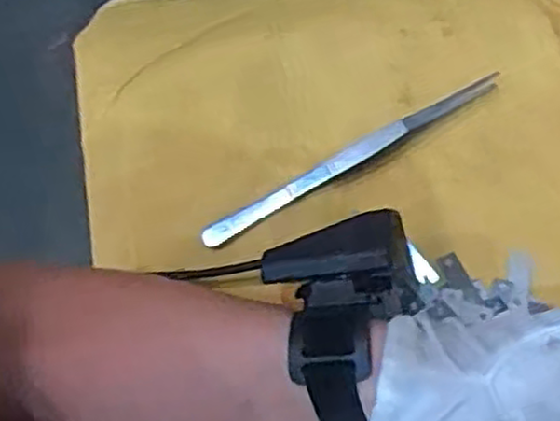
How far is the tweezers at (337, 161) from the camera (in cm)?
39.6
